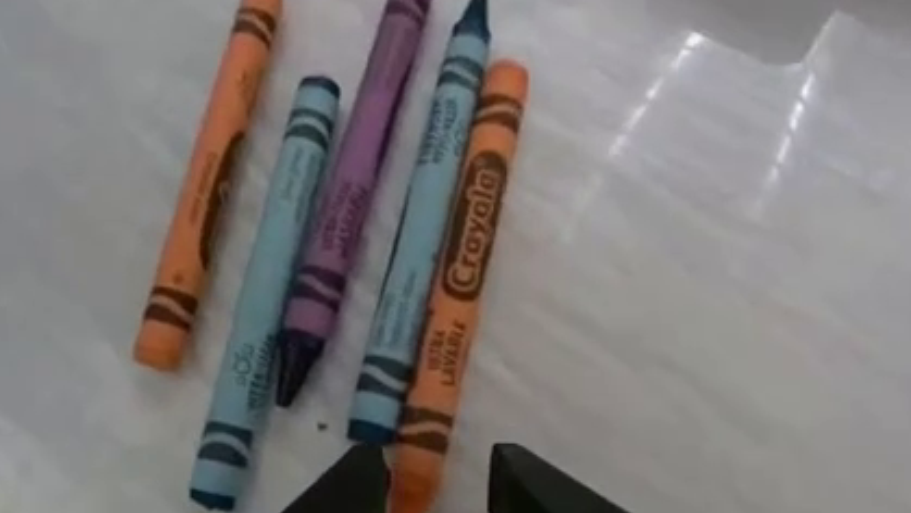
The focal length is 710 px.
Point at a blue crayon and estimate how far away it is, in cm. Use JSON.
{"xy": [242, 401], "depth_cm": 12.1}
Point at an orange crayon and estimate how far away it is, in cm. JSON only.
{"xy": [455, 298], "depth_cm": 12.3}
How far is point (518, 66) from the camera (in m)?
0.136
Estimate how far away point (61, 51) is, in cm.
15.1
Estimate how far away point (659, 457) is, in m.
0.119
